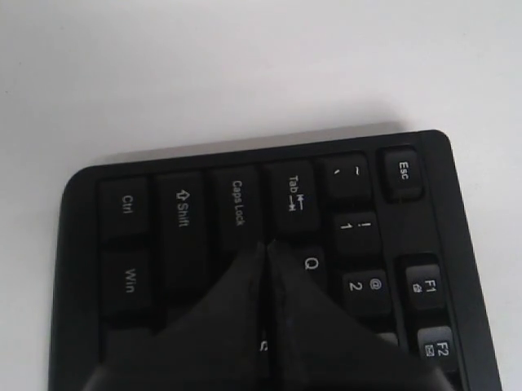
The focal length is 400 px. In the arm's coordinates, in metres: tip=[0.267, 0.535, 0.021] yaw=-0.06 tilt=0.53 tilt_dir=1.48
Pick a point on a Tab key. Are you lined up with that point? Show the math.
Tab key: at (295, 193)
Going straight down, the gripper lands at: (261, 283)
Offset right in the image ≈ 0.010 m
Offset up in the image ≈ 0.031 m
Image right, in the arm's axes = (cos(yaw), sin(yaw)) = (cos(-0.06), sin(-0.06)) = (0.998, -0.060)
Image up, in the arm's axes = (-sin(yaw), cos(yaw)) = (0.060, 0.998)
Move = offset right · image right + offset up · image up = 0.010 · (0.998, -0.060) + 0.031 · (0.060, 0.998) = (0.012, 0.030) m
Target = tip + move = (0.267, 0.535) + (0.012, 0.030) = (0.279, 0.565) m
Length of the move = √(0.012² + 0.030²) = 0.032 m
Lined up (within 0.02 m)? 0.032 ≥ 0.02, so no
